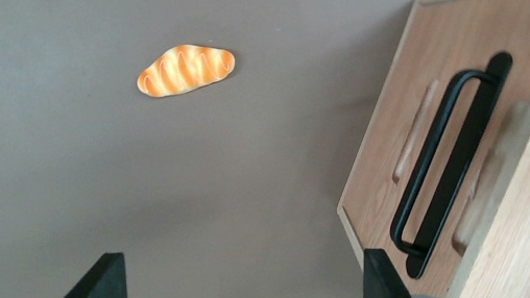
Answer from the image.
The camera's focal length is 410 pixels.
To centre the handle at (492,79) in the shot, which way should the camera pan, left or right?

Right

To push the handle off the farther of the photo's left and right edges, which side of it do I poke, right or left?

Right

